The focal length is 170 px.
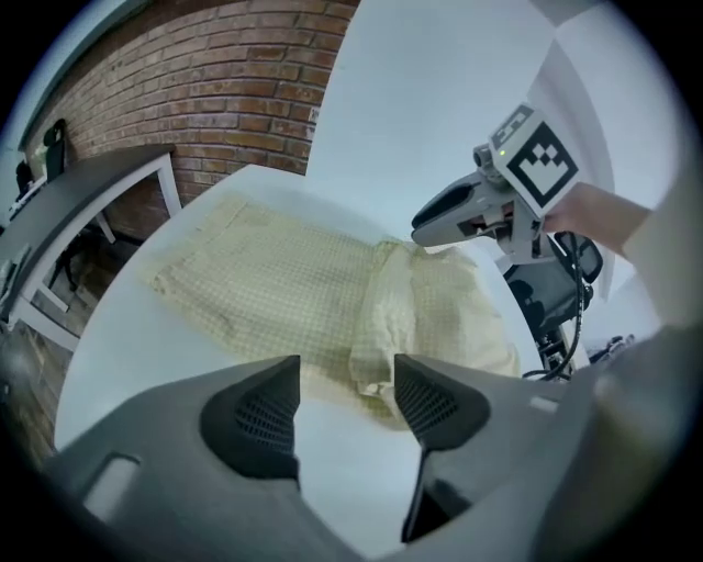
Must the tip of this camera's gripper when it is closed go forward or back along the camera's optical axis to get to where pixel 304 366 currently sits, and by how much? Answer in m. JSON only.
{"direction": "forward", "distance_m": 0.020}

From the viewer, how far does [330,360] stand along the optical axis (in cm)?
14.0

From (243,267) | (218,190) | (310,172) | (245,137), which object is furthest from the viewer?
(245,137)

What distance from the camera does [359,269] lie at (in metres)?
0.22

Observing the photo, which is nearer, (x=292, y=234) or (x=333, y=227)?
(x=292, y=234)

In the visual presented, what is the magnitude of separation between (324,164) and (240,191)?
0.20 metres

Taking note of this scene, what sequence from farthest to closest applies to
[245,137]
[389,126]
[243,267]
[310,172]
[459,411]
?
[245,137], [310,172], [389,126], [243,267], [459,411]

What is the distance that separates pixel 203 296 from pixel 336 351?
14.2 cm

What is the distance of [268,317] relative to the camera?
0.14 meters

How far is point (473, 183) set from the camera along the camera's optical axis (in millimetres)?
153

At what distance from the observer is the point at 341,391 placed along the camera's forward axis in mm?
126

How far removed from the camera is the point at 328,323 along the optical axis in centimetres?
16.2

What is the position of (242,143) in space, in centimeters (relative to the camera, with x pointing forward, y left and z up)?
(42.7, 38.5, 47.6)

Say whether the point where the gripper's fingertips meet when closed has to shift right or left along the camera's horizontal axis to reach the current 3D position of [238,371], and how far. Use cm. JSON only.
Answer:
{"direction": "left", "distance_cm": 5.5}

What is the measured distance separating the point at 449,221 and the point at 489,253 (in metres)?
0.91

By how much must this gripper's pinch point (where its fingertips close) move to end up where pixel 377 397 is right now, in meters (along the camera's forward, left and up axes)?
(0.021, -0.016, -0.057)

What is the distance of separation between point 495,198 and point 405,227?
26.0cm

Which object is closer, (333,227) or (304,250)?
(304,250)

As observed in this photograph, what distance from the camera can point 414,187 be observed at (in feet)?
1.24

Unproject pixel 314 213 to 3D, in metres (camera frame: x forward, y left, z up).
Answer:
(0.280, 0.064, 0.113)

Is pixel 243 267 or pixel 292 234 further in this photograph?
pixel 292 234

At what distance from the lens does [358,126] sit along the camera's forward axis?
28.4 centimetres

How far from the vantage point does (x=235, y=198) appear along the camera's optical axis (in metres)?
0.24

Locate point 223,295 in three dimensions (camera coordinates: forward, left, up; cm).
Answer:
(14.0, 12.6, -1.9)

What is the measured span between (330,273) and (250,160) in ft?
2.01

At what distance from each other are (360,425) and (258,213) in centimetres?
29.9

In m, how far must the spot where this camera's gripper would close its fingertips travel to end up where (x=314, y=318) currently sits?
0.07
